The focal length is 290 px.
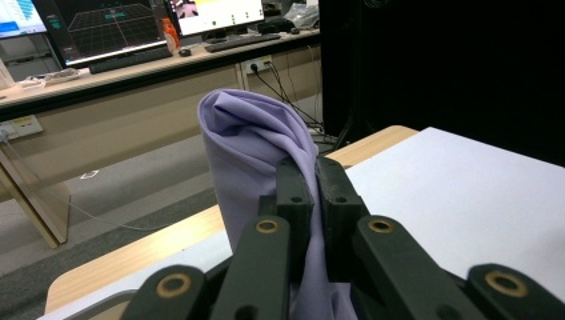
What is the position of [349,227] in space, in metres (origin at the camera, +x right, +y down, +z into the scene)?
(0.019, 0.018, 0.080)

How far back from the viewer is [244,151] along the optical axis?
0.128 m

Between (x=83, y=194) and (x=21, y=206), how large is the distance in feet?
1.979

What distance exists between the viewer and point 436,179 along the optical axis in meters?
0.518

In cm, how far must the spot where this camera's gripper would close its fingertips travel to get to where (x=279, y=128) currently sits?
2.6

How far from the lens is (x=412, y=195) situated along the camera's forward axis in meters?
0.489

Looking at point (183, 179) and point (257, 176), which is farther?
point (183, 179)

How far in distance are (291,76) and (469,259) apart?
163.1 centimetres

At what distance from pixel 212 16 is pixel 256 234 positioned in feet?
6.896

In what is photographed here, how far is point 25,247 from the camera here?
5.071 ft

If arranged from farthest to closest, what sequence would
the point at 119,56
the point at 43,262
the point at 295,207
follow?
the point at 119,56 → the point at 43,262 → the point at 295,207

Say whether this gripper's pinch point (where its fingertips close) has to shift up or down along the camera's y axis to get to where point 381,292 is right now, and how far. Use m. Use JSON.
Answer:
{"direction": "down", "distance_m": 0.019}

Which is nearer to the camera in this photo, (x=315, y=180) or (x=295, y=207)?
(x=295, y=207)

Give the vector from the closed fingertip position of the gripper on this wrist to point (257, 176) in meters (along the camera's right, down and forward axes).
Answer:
(-0.020, 0.000, 0.017)

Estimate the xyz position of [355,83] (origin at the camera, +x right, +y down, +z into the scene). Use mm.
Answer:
(387, -408, 1525)

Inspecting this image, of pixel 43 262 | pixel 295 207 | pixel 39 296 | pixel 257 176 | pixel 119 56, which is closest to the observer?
pixel 295 207

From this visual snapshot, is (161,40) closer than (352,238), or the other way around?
(352,238)

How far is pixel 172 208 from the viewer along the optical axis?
1687mm

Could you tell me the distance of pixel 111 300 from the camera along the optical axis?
27.8cm

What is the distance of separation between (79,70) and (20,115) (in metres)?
0.793

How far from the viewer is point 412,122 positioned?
1.365 meters

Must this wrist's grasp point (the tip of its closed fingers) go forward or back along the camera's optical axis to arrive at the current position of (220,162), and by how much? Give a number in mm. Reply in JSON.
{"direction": "forward", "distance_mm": 22}

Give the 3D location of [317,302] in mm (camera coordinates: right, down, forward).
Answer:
(10, 38, 78)

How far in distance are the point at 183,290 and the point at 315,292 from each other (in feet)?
0.124

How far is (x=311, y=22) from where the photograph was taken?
192.7 centimetres

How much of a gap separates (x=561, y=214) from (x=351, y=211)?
0.512m

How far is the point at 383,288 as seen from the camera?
5.7 centimetres
